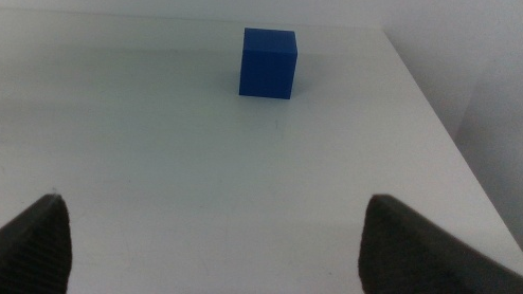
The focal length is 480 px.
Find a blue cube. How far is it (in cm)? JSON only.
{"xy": [269, 47], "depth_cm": 44.8}
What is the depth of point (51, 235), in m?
0.102
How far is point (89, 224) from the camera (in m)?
0.332
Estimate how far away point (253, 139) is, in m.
0.422
